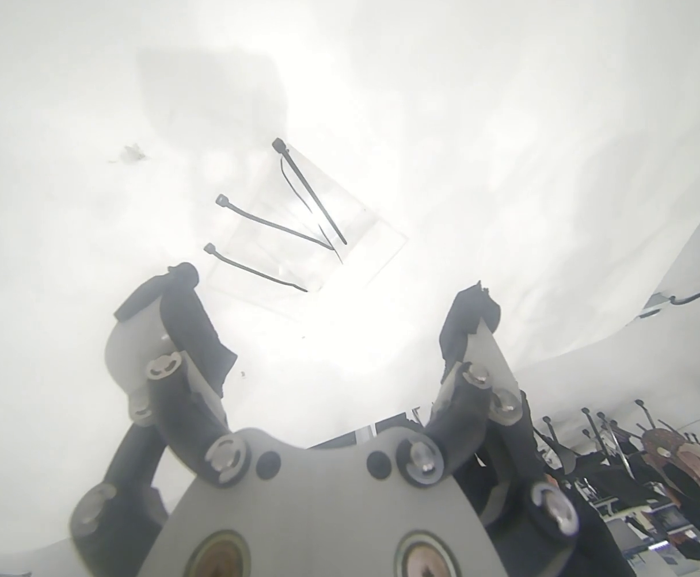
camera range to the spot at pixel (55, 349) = 0.184 meters.
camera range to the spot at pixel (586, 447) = 3.114 meters.
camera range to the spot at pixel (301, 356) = 0.267 meters.
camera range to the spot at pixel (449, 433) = 0.070 meters.
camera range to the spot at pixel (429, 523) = 0.053 meters.
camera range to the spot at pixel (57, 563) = 2.054 meters.
